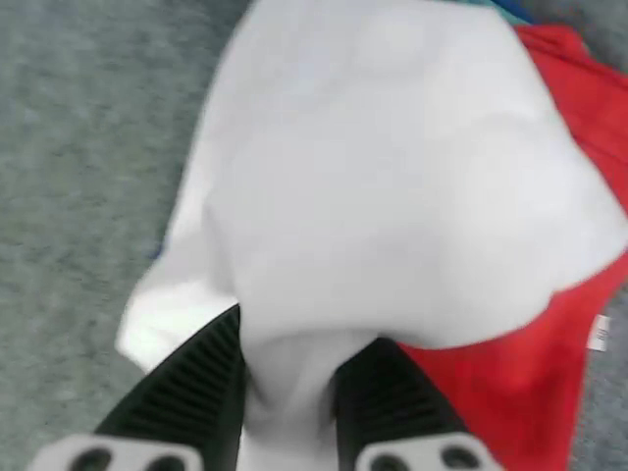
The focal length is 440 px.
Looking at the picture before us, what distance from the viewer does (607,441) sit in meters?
0.223

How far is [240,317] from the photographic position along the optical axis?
12.0 cm

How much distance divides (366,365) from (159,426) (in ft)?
0.149

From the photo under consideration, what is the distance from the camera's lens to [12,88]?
0.221 meters

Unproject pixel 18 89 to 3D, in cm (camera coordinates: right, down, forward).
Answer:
(-15.3, -7.3, 22.1)

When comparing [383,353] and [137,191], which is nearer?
[383,353]

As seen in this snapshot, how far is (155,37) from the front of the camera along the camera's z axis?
20.8 cm

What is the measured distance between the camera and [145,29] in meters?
0.208

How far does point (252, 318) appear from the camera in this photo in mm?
120

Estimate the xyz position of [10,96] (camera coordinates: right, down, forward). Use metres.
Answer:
(-0.158, -0.070, 0.222)

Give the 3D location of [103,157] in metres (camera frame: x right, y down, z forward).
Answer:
(-0.111, -0.040, 0.224)

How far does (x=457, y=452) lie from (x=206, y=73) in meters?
0.191

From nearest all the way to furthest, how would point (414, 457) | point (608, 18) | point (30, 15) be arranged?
point (414, 457) → point (608, 18) → point (30, 15)

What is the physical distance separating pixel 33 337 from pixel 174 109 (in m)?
0.156

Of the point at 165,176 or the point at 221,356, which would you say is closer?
the point at 221,356

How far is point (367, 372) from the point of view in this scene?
3.93 inches

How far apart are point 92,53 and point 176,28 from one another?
44mm

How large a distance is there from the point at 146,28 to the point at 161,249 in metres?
0.107

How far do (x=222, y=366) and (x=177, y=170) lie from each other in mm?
146

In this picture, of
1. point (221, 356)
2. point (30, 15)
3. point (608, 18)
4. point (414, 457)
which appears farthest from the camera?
point (30, 15)

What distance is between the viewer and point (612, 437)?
0.222 metres

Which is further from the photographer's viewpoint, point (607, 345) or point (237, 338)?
point (607, 345)

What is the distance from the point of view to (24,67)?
218 mm
